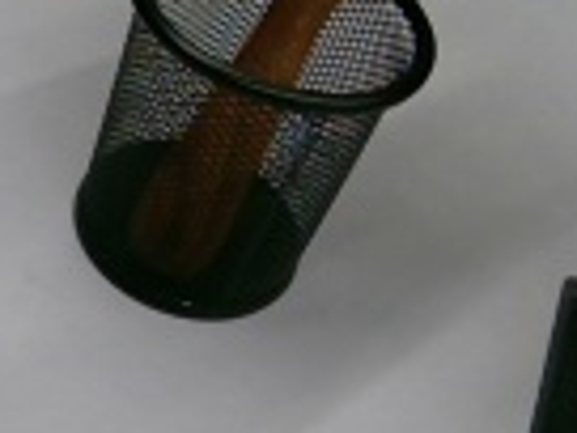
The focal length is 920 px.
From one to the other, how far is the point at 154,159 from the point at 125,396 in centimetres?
7.4

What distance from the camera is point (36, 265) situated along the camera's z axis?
305mm

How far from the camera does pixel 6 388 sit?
0.268 meters

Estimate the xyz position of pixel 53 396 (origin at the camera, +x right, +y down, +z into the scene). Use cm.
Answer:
(-7.1, 5.5, 27.2)

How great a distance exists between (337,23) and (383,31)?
0.79 inches

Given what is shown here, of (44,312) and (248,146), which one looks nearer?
(248,146)

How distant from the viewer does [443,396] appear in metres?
0.331

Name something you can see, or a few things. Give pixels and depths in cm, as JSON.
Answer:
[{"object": "brush handle", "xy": [239, 125], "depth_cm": 25.8}]

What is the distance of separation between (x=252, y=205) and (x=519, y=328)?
13.5cm

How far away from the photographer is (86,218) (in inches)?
12.33

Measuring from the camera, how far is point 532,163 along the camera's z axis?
445mm

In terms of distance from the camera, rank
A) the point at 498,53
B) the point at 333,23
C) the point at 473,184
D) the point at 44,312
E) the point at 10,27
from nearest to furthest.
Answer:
1. the point at 44,312
2. the point at 333,23
3. the point at 10,27
4. the point at 473,184
5. the point at 498,53

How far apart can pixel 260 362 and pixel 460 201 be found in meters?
0.134

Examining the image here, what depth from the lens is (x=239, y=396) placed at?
29.8 centimetres

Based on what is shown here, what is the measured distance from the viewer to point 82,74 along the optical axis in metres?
0.383

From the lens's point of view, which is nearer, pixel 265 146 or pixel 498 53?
pixel 265 146

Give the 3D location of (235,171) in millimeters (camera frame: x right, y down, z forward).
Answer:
(-16, -13, 270)

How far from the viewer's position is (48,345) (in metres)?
0.284
